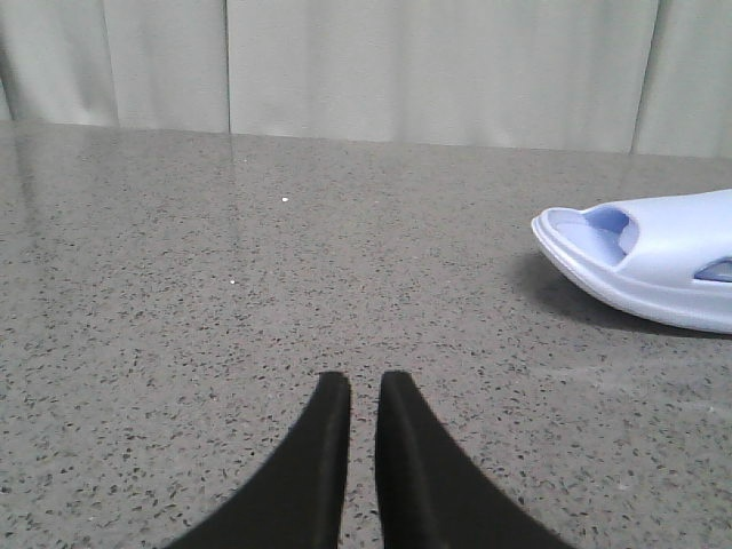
Give me the range from the camera to the surface at (295, 315). Measure in inches.
=> 11.7in
Give me the range from the camera to the surface at (475, 356). Measure in inches.
=> 10.6in
Give me the range from the camera to the surface at (49, 216). Measure in inches.
=> 15.6in
Give me the range from the camera to the surface at (84, 32). Measure in inches.
=> 23.0in
